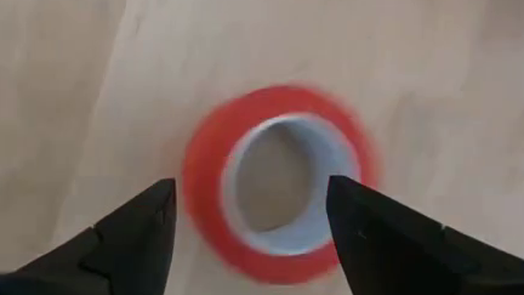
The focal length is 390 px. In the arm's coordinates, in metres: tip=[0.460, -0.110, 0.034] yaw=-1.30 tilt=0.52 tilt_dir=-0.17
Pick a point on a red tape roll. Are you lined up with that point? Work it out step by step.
Red tape roll: pixel (278, 183)
Spot straight below the gripper: (241, 189)
Offset right in the image: about 0.022 m
Offset up in the image: about 0.000 m
Image right, in the arm's axes = (cos(yaw), sin(yaw)) = (cos(-1.30), sin(-1.30)) = (0.267, -0.964)
Image up, in the arm's axes = (-sin(yaw), cos(yaw)) = (0.964, 0.267)
Move = offset right * image right + offset up * image up = 0.022 * (0.267, -0.964) + 0.000 * (0.964, 0.267) = (0.006, -0.021) m
New position = tip + move = (0.460, -0.110) + (0.006, -0.021) = (0.466, -0.131) m
Distance to move = sqrt(0.006^2 + (-0.021)^2) = 0.022 m
Lined up (within 0.02 m)? 0.022 >= 0.02, so no
